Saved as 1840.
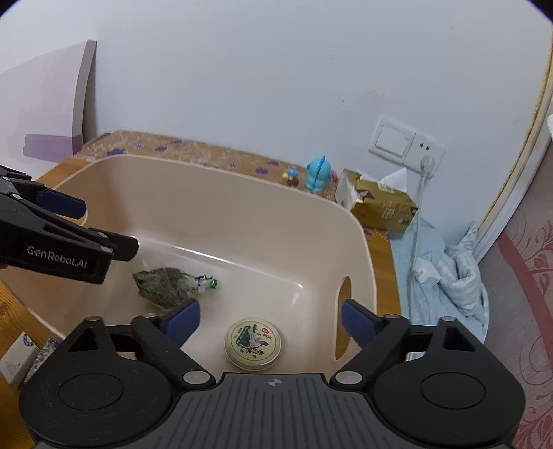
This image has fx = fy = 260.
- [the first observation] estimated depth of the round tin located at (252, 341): 23 centimetres
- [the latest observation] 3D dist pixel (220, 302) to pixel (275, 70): 48 centimetres
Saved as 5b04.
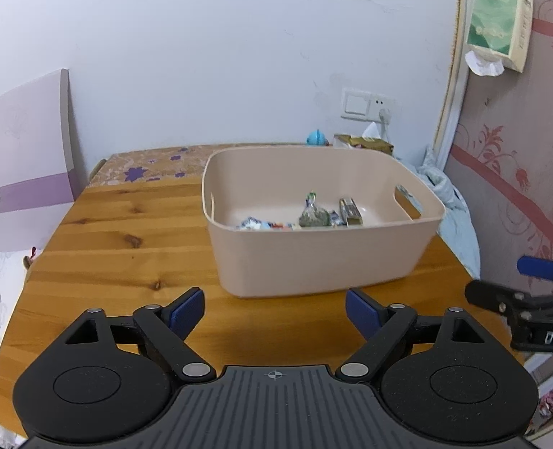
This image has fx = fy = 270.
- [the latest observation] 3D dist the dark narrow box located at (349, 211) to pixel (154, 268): 30 centimetres
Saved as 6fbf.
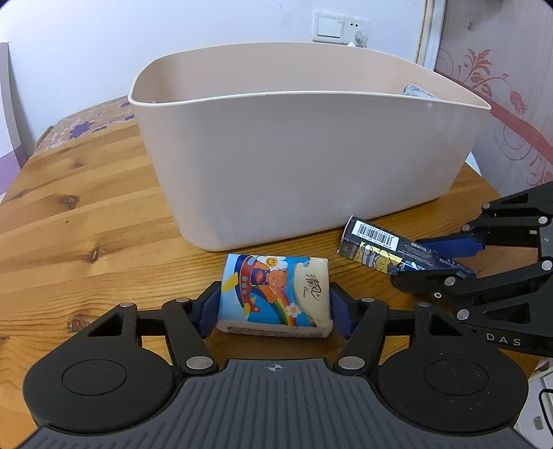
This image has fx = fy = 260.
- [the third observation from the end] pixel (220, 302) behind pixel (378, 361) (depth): 21 centimetres
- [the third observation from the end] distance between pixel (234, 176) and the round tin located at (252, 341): 16 centimetres
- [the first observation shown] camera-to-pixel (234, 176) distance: 26 centimetres
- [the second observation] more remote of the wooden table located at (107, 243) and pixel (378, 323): the wooden table located at (107, 243)
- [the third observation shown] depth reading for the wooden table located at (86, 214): 22 centimetres
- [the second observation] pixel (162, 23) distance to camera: 49 centimetres
